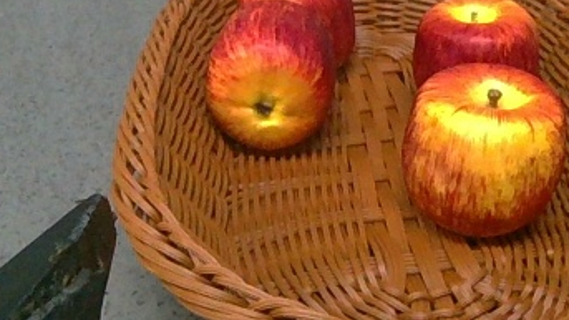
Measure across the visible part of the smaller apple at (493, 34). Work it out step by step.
Physical size ~ 6.3 cm
Endpoints: (415, 43), (537, 30)
Apparent size = sqrt((537 - 415)**2 + (43 - 30)**2) = 123 px
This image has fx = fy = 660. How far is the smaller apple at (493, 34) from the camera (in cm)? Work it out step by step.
Depth = focal length * physical size / apparent size = 660 * 6.3 / 123 = 33.8 cm
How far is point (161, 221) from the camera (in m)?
0.214
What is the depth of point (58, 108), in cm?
39.0
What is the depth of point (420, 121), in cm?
27.9
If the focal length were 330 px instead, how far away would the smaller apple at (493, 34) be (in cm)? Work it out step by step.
Depth = focal length * physical size / apparent size = 330 * 6.3 / 123 = 16.9 cm
